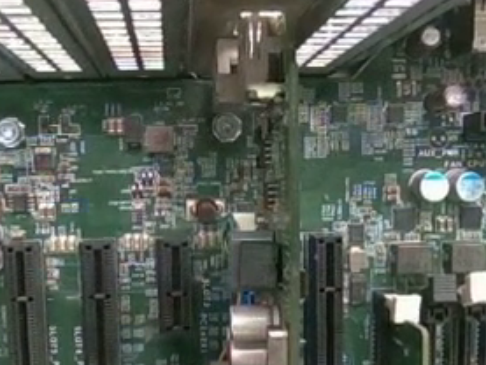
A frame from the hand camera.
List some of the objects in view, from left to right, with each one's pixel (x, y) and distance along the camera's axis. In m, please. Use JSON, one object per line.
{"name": "black PCIe slot", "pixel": [174, 260], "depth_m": 0.186}
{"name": "blue silver capacitor", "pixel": [469, 186], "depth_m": 0.187}

